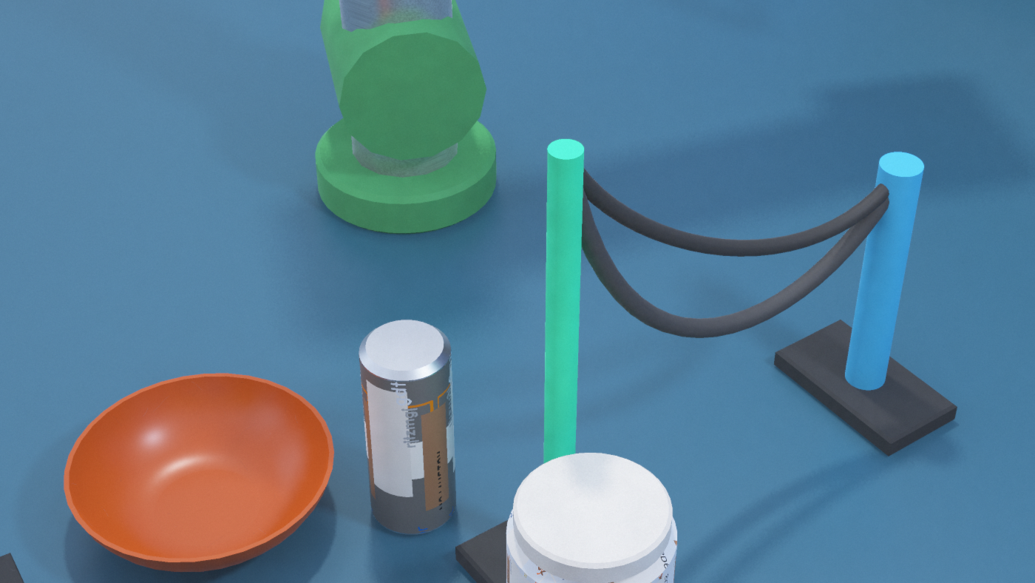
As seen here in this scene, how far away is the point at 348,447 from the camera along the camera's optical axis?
109.0cm

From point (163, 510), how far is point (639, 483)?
0.328 meters

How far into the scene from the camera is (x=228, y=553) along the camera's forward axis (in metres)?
0.960

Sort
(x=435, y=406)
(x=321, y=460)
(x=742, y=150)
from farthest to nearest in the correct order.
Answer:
(x=742, y=150) > (x=321, y=460) > (x=435, y=406)

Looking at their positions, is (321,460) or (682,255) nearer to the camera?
(321,460)

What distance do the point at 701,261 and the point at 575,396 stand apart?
34.1 cm

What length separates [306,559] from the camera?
3.328 ft

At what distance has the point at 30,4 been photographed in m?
1.547

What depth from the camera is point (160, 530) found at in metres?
1.027

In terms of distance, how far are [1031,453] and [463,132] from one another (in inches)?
18.04

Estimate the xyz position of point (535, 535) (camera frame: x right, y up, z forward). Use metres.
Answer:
(0.009, -0.123, 0.850)

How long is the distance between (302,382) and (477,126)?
28.9 centimetres

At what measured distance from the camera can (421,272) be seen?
4.046 feet

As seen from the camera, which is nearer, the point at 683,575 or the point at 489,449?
the point at 683,575

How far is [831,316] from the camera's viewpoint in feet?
3.916

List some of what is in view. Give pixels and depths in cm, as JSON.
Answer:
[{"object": "bowl", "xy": [199, 471], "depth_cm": 106.7}, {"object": "jar", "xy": [591, 524], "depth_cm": 85.6}]

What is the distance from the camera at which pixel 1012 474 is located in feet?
3.511

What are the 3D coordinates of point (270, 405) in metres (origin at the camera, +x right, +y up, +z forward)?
(-0.158, -0.073, 1.076)
